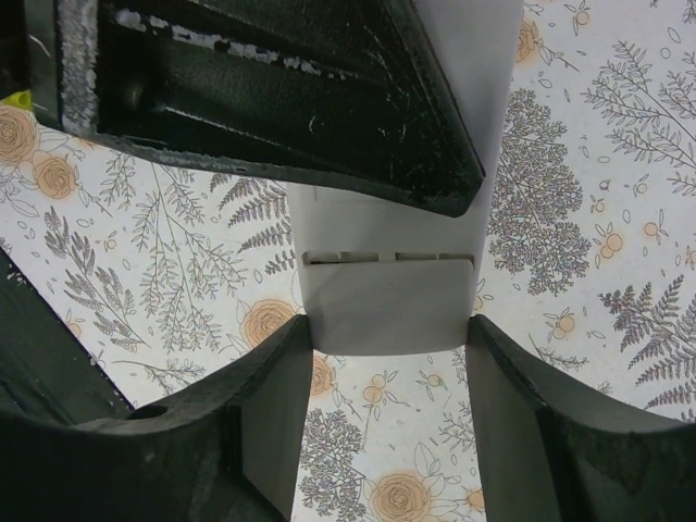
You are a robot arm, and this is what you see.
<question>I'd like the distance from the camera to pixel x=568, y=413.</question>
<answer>6.7cm.</answer>
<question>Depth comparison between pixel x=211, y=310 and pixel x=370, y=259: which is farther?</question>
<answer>Pixel x=211, y=310.</answer>
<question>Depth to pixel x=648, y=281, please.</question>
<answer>28.3cm.</answer>
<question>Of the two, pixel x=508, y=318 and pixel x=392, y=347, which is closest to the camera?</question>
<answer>Pixel x=392, y=347.</answer>
